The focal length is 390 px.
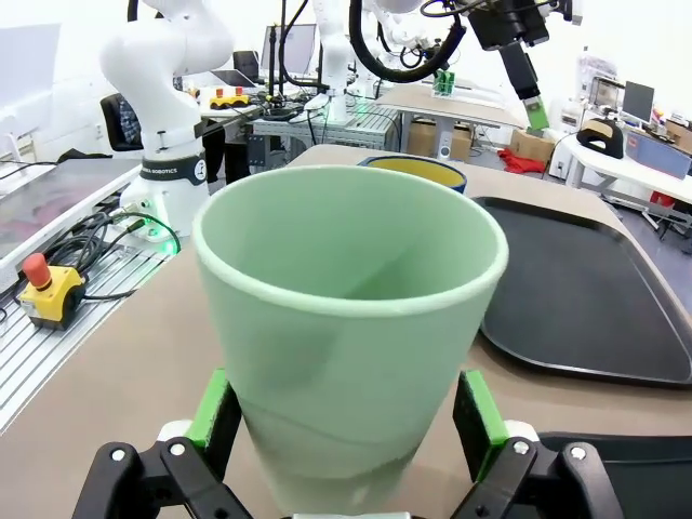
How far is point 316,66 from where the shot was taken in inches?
83.41

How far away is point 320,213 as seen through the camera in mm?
130

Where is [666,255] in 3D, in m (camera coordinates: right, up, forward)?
(2.598, 0.108, 2.429)

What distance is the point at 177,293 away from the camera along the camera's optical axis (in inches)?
13.02

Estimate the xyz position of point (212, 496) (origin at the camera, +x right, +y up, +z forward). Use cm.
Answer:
(-3.0, -5.1, 7.4)

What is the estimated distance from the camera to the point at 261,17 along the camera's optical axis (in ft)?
11.561

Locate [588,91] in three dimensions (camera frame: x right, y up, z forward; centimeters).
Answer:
(297.1, 218.7, 382.4)

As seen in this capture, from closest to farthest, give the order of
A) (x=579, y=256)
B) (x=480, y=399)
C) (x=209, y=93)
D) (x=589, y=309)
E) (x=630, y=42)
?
(x=480, y=399) < (x=589, y=309) < (x=579, y=256) < (x=209, y=93) < (x=630, y=42)

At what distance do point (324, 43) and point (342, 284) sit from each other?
164.8 cm

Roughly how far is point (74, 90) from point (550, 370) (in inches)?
124.78

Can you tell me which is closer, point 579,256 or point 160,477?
point 160,477

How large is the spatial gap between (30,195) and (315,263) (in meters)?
0.968

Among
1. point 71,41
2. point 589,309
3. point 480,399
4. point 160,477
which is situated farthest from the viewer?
point 71,41

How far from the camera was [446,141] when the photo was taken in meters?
1.571

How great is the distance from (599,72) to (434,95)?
3590mm

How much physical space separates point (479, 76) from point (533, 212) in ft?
13.914

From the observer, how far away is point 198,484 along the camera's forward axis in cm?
7.8

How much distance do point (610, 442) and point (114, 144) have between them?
2658 mm

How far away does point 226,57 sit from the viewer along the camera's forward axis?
2.028 feet

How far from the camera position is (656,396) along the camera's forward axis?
245 mm

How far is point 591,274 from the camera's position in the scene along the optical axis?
15.83 inches

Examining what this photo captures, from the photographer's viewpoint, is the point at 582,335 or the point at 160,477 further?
the point at 582,335

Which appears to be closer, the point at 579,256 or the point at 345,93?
the point at 579,256
